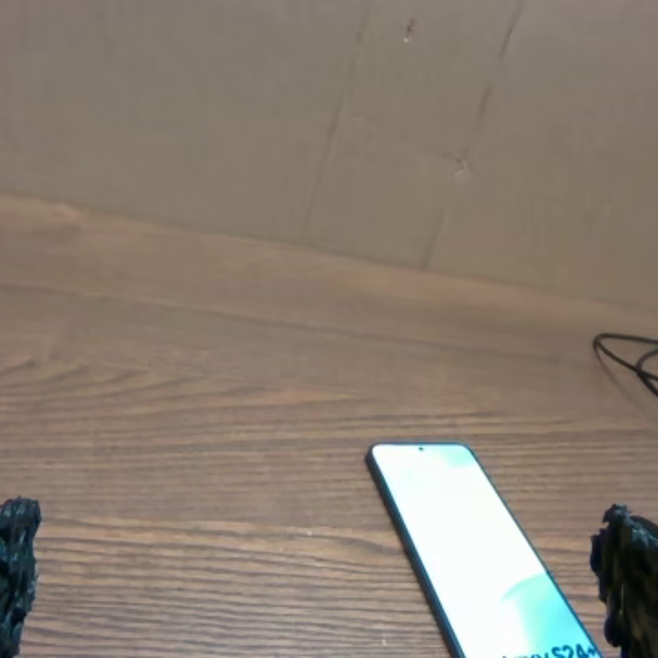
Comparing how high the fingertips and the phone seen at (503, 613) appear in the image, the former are higher.
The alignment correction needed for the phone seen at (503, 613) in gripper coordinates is 9 cm right and 18 cm down.
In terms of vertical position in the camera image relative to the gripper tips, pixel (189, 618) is further down.
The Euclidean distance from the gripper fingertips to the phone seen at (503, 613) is 24 cm.
